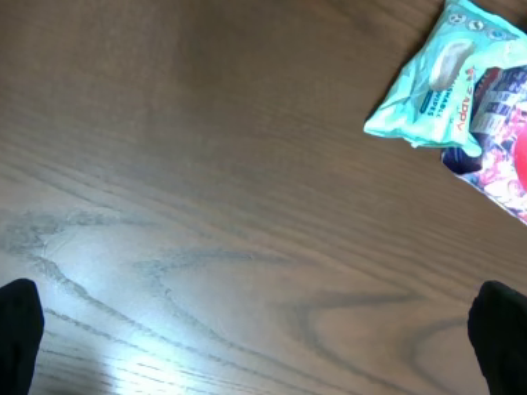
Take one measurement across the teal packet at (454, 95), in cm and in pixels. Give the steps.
True size ≈ 10.8 cm
Opposite edges: (422, 145), (504, 19)
Apparent size = √((504 − 422)² + (145 − 19)²) = 150 px
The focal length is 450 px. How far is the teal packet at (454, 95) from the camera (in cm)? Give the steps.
Depth = focal length × true size ÷ apparent size = 450 × 10.8 ÷ 150 = 32.4 cm
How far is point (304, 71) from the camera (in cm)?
33.5
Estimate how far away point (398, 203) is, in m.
0.352
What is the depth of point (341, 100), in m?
0.341
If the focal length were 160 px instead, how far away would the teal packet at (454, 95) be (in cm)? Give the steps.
Depth = focal length × true size ÷ apparent size = 160 × 10.8 ÷ 150 = 11.5 cm
